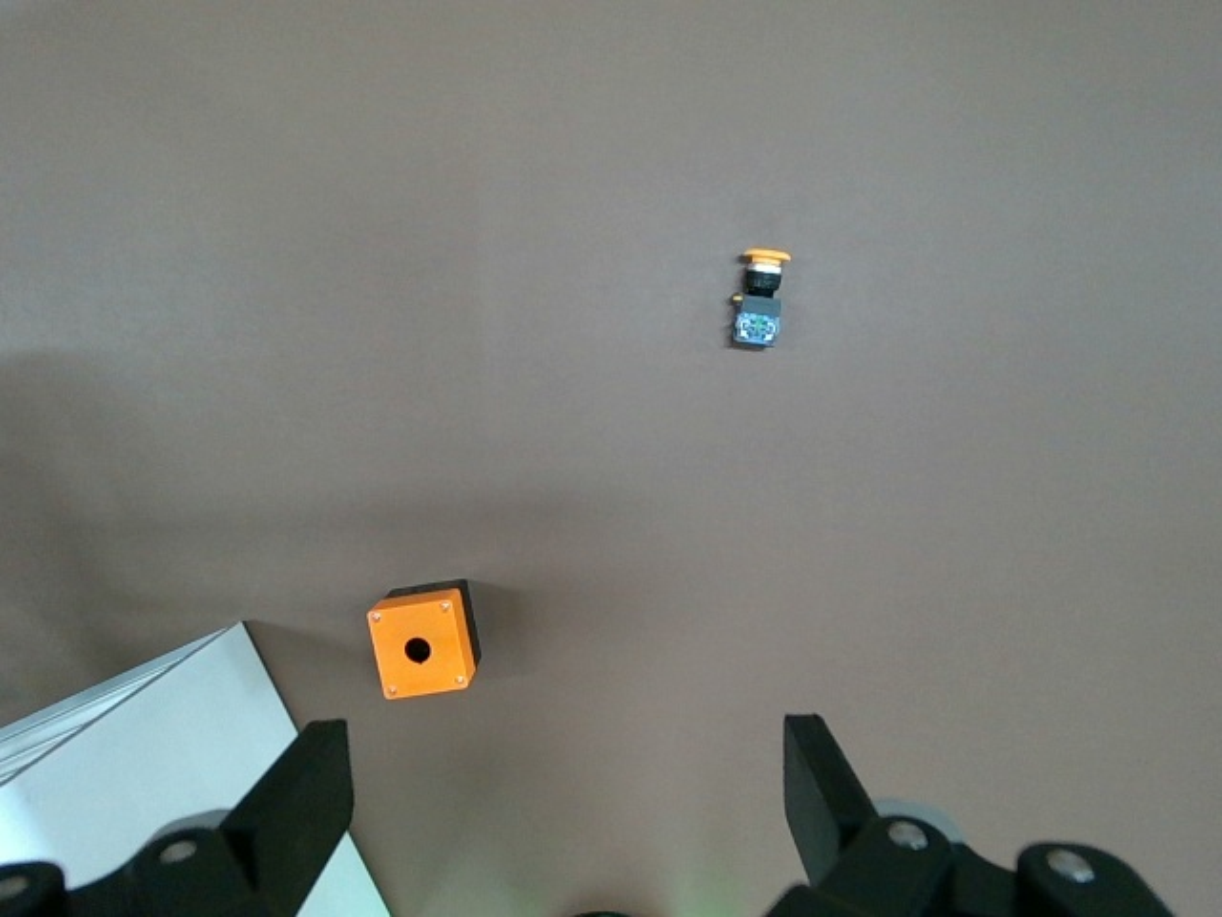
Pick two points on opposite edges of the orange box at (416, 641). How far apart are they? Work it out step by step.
Actual span: about 8.5 cm
Edge pixels: (374, 649), (476, 630)
Span in the image = sqrt((476 - 374)^2 + (649 - 630)^2) = 104 px
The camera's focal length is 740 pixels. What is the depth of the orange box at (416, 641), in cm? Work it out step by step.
Distance from the camera = focal length * actual span / span in the image = 740 * 8.5 / 104 = 60.5 cm
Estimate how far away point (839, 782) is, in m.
0.12
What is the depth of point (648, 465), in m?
0.65
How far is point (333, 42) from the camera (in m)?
0.61
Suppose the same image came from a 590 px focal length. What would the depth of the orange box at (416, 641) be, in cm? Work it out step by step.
Distance from the camera = focal length * actual span / span in the image = 590 * 8.5 / 104 = 48.2 cm
